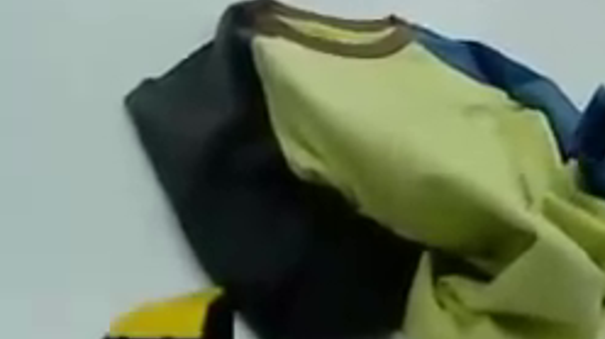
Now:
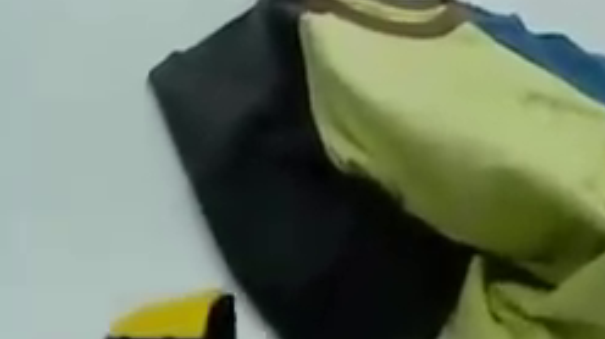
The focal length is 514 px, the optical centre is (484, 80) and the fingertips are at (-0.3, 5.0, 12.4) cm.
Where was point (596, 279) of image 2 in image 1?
[529, 272]
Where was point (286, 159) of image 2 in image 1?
[253, 171]
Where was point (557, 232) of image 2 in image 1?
[494, 230]
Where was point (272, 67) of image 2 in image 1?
[234, 87]
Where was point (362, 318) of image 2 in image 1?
[326, 311]
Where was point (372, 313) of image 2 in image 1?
[335, 307]
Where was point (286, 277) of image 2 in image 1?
[257, 276]
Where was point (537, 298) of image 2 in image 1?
[476, 289]
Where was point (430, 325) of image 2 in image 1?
[387, 317]
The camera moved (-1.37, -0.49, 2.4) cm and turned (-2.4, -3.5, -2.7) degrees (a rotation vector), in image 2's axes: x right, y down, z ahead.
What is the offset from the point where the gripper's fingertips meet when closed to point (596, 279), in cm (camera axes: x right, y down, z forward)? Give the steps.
Match in image 1: (529, 272)
Lens distortion: too large to triangulate
Estimated depth ≈ 17.9 cm
Right of the camera ≈ 4.2 cm
Down from the camera ≈ 7.4 cm
From the fingertips = (right, down, depth) - fingertips = (4.2, 7.4, 17.9) - (-0.3, 5.0, 12.4) = (4.5, 2.4, 5.5) cm
Would closing now pinch that exact spot? no
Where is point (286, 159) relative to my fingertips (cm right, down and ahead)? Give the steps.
Match in image 1: (253, 171)
Lens distortion: too large to triangulate
Estimated depth ≈ 21.9 cm
Right of the camera ≈ -9.0 cm
Down from the camera ≈ 3.6 cm
From the fingertips = (right, down, depth) - fingertips = (-9.0, 3.6, 21.9) - (-0.3, 5.0, 12.4) = (-8.7, -1.4, 9.5) cm
Would closing now pinch that exact spot? no
